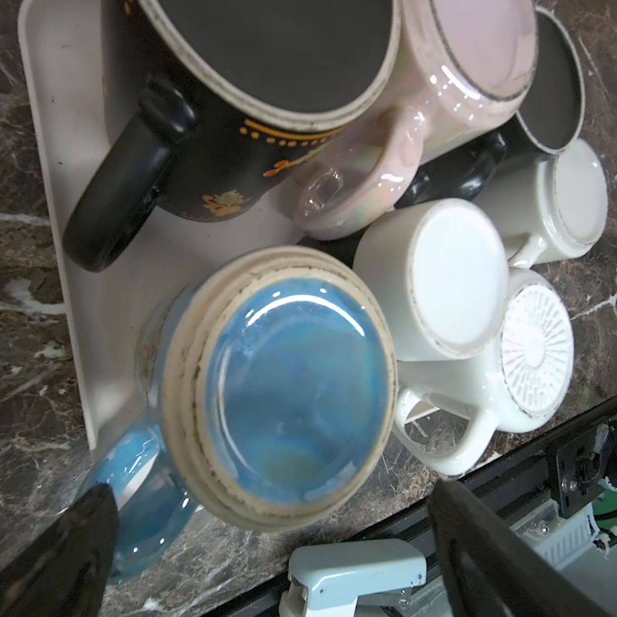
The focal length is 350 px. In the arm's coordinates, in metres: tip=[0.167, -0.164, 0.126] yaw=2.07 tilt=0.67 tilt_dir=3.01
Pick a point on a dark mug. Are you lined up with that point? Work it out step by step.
Dark mug: at (540, 131)
Where the gripper would land if lowered vertically: (264, 502)
Gap right in the image ≈ 0.178 m
Gap up in the image ≈ 0.151 m
Image right, in the arm's axes = (cos(yaw), sin(yaw)) = (cos(2.07), sin(2.07)) = (-0.479, 0.878)
Image up, in the arm's axes = (-sin(yaw), cos(yaw)) = (-0.878, -0.479)
Move = gap right × image right + gap up × image up = 0.178 × (-0.479, 0.878) + 0.151 × (-0.878, -0.479) = (-0.218, 0.084) m
Target = tip + move = (0.167, -0.164) + (-0.218, 0.084) = (-0.051, -0.080) m
Distance to move = √((-0.218)² + 0.084²) = 0.234 m
Lined up (within 0.02 m)? 0.234 ≥ 0.02, so no
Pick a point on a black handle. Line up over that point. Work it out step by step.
Black handle: at (458, 172)
Where the gripper would land if lowered vertically: (264, 502)
Gap right in the image ≈ 0.141 m
Gap up in the image ≈ 0.131 m
Image right, in the arm's axes = (cos(yaw), sin(yaw)) = (cos(2.07), sin(2.07)) = (-0.479, 0.878)
Image up, in the arm's axes = (-sin(yaw), cos(yaw)) = (-0.878, -0.479)
Move = gap right × image right + gap up × image up = 0.141 × (-0.479, 0.878) + 0.131 × (-0.878, -0.479) = (-0.183, 0.061) m
Target = tip + move = (0.167, -0.164) + (-0.183, 0.061) = (-0.016, -0.103) m
Distance to move = √((-0.183)² + 0.061²) = 0.193 m
Lined up already (within 0.02 m)? 0.193 ≥ 0.02, so no
